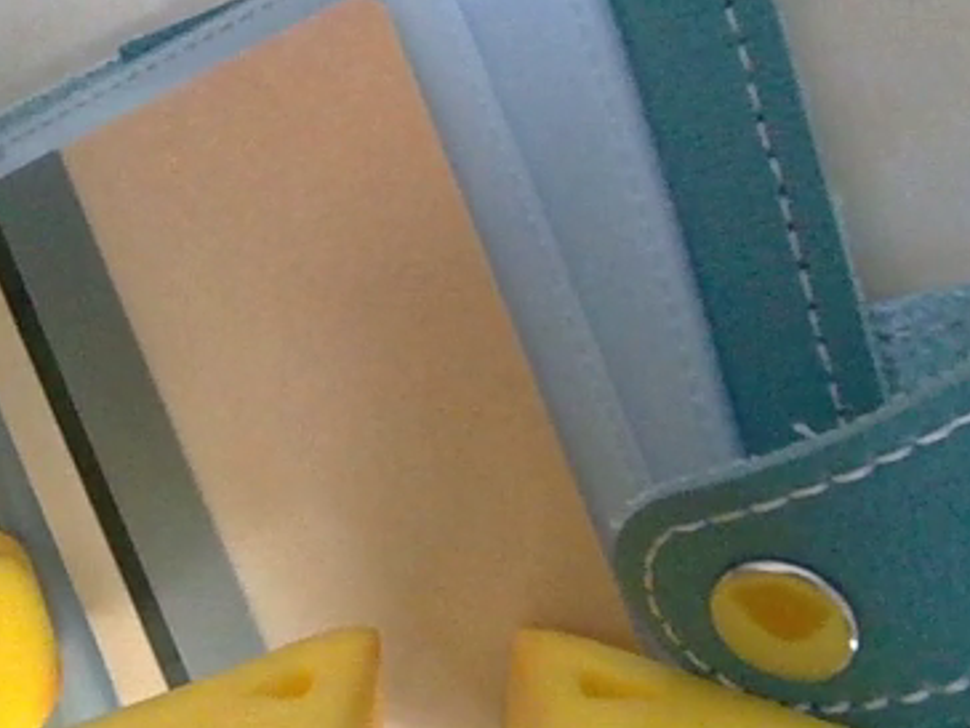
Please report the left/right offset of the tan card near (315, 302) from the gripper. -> 0.5 inches to the left.
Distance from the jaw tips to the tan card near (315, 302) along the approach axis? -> 0.5 inches.
